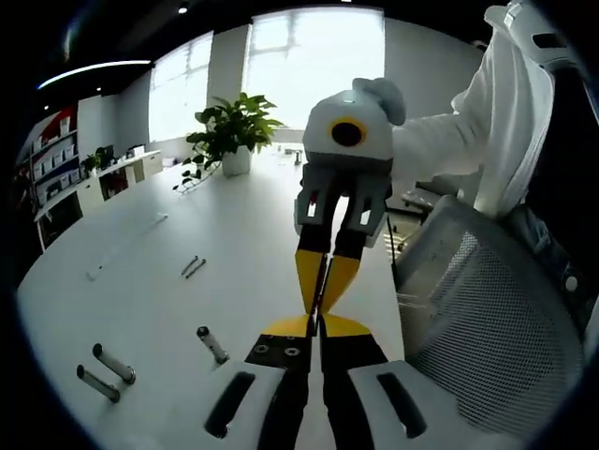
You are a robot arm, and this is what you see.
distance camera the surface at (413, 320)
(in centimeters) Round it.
26 cm
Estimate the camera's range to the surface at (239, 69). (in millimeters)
1903 mm
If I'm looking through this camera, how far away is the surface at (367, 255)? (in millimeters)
365 mm
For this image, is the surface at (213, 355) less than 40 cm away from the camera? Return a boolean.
true
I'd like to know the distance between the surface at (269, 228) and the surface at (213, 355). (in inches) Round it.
12 in
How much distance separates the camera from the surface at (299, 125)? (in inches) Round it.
89 in
